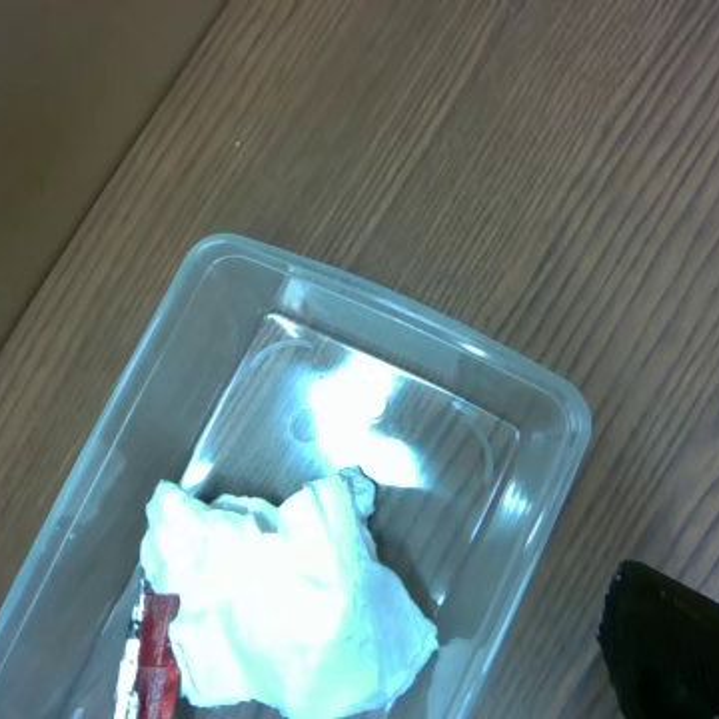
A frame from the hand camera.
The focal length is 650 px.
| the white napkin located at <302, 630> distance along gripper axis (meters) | 0.158 |
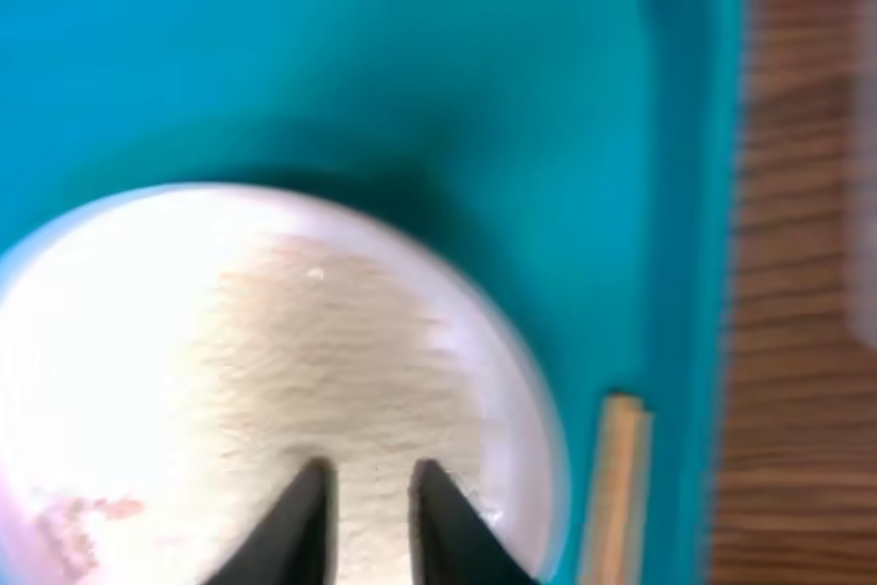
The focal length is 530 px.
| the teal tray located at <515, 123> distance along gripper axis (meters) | 0.086 |
